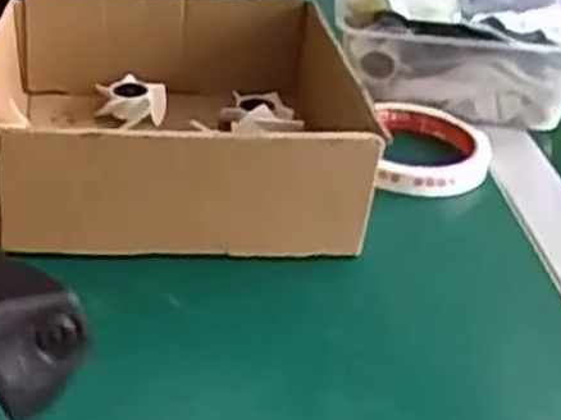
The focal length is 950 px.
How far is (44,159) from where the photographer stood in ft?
1.409

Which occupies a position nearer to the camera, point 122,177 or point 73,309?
point 73,309

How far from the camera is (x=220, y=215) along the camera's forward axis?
0.462 m

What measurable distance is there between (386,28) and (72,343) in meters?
0.417

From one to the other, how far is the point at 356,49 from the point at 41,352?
1.406 ft

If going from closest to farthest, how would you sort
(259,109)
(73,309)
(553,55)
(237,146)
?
(73,309) < (237,146) < (259,109) < (553,55)

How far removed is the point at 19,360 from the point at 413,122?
438 millimetres

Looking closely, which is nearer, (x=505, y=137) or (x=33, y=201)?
(x=33, y=201)

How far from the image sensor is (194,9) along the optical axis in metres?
0.590

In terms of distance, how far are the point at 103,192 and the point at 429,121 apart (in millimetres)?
257

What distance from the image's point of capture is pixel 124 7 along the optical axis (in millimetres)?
579

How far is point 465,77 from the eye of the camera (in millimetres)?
630

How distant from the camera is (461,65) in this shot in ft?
2.044

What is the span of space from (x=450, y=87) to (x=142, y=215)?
0.262 meters

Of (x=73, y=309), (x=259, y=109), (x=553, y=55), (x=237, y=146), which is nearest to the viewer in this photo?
(x=73, y=309)

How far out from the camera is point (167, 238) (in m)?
0.468

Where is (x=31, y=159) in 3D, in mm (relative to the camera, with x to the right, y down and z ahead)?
(-115, -23, 430)

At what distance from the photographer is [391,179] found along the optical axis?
1.798 feet

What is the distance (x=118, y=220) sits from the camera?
17.98 inches

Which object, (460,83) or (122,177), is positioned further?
(460,83)

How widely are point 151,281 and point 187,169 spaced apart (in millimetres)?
60

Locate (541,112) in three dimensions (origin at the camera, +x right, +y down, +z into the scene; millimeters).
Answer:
(170, -65, 643)

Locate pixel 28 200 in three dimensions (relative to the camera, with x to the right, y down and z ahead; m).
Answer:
(-0.120, -0.004, 0.447)
